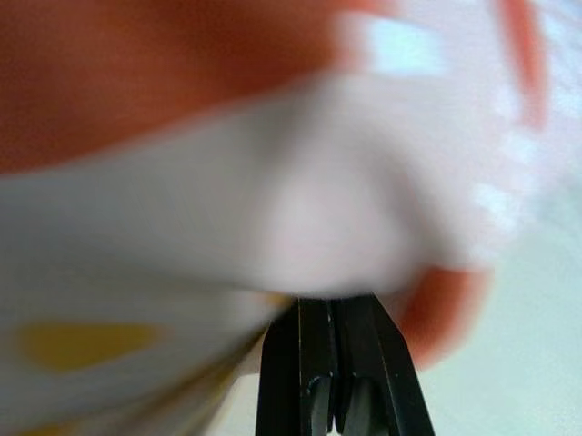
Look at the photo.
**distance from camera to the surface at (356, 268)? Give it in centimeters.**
Roughly 7.5 centimeters.

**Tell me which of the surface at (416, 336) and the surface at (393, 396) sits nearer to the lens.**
I'd say the surface at (393, 396).

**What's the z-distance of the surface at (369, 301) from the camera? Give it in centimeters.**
Its depth is about 7.6 centimeters.

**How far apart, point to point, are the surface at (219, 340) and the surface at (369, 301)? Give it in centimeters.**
It's about 3.2 centimeters.

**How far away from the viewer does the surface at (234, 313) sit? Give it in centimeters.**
Depth: 7.5 centimeters.

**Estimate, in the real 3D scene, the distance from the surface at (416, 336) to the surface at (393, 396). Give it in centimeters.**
I get 2.8 centimeters.

